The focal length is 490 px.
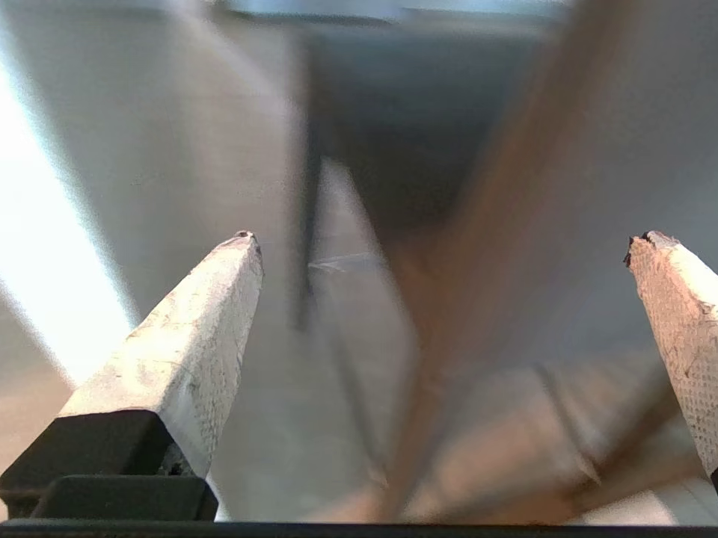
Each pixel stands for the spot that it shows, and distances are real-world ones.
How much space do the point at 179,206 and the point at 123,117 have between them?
1.288ft

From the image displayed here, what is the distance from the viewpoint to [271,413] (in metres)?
0.816

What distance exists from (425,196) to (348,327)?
0.615 m

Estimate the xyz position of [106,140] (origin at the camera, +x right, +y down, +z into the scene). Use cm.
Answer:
(-62.1, -31.7, 126.5)

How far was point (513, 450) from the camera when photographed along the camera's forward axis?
0.804 m

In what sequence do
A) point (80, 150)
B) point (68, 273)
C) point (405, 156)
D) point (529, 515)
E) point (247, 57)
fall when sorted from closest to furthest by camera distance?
point (68, 273), point (405, 156), point (529, 515), point (80, 150), point (247, 57)

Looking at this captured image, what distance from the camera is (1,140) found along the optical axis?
0.493ft

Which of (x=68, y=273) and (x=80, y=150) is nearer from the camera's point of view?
(x=68, y=273)

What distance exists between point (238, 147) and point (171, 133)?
176 mm

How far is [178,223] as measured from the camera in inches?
43.34

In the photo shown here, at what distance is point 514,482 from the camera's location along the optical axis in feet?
2.516

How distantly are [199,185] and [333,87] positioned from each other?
82.4cm

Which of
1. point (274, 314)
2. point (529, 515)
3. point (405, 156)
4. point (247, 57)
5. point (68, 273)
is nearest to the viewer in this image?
point (68, 273)

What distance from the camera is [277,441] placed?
2.575 feet

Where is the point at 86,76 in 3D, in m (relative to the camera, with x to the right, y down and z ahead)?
(-0.765, -0.544, 1.447)

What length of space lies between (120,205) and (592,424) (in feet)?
3.529

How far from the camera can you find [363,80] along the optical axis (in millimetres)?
460

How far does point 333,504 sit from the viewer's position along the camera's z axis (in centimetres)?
72.6

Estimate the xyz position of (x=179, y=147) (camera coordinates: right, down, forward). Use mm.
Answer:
(-451, -306, 1276)

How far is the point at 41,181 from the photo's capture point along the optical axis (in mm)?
162

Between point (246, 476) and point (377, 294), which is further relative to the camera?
point (377, 294)

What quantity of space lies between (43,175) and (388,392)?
2.495ft

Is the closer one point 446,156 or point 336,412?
point 446,156
